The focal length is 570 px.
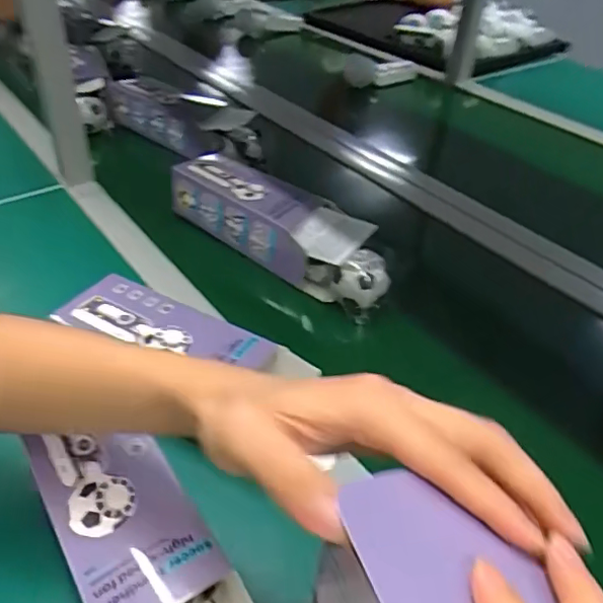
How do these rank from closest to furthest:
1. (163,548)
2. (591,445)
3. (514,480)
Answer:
(514,480) < (163,548) < (591,445)

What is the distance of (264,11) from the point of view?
1.38m

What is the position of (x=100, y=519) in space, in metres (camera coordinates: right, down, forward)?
(-0.126, 0.137, 0.351)

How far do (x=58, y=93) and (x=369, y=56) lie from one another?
2.204 ft

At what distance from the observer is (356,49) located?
47.92 inches

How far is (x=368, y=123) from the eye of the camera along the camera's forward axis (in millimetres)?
1376

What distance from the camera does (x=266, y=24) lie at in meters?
1.36

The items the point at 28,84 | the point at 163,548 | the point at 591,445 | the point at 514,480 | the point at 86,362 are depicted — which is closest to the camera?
the point at 514,480

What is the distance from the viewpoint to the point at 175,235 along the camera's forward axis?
74.9 centimetres

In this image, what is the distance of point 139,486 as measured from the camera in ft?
1.21

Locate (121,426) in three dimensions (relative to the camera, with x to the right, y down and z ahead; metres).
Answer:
(-0.100, 0.069, 0.311)

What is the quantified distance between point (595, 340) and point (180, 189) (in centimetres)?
52.6

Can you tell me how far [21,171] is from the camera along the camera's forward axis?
930 millimetres

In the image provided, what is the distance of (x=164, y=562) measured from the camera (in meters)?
0.33

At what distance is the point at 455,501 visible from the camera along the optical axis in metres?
0.22

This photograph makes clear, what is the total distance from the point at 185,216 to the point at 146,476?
0.43 m

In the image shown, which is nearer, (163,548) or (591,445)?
(163,548)

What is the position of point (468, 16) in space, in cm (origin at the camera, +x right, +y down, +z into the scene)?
(32.8, -55.8, 112.5)

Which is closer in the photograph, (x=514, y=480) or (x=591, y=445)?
(x=514, y=480)

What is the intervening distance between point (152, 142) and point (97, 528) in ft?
2.33

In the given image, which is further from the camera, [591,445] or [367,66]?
[367,66]

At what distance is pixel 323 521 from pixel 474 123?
3.399 feet

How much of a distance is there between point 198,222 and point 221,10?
1.04 metres
